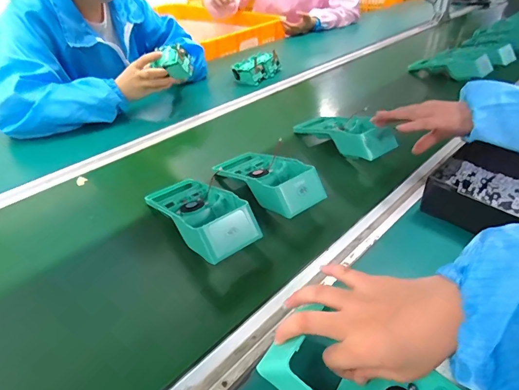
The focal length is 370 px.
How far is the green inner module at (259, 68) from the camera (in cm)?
95.5
